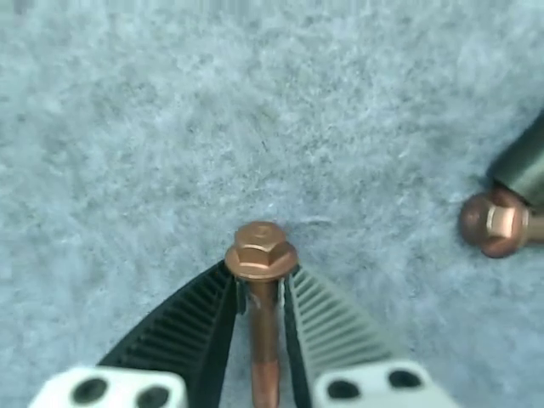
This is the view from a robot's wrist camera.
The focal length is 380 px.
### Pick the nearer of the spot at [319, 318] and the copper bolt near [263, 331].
the spot at [319, 318]

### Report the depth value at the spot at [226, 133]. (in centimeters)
11.1 cm

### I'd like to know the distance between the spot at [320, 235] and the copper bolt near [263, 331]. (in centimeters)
3.5 cm

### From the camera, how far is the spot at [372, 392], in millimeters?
72 mm

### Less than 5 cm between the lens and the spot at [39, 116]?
no

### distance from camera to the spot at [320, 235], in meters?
0.122 m

